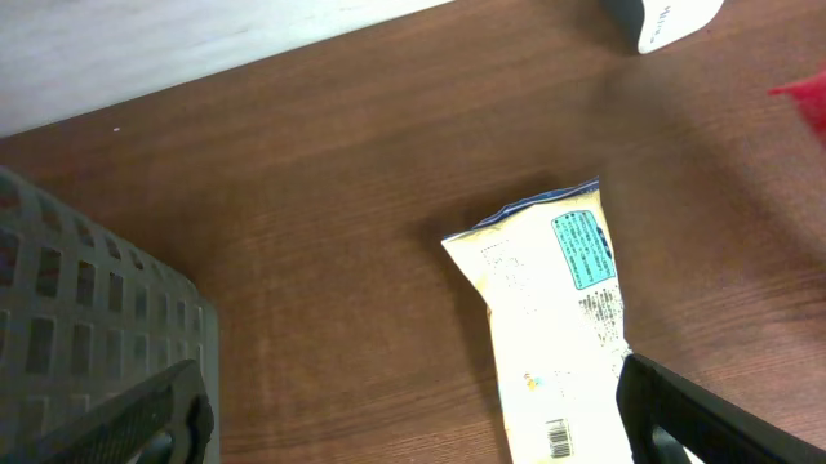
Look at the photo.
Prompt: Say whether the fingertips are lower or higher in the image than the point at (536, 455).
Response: higher

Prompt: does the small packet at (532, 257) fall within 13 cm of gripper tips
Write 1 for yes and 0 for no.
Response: 0

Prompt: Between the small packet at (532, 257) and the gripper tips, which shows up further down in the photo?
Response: the gripper tips

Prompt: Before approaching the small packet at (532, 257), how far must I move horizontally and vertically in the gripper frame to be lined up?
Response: 9.2 cm right, 8.7 cm down

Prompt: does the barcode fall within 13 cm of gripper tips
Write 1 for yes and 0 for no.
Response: 0

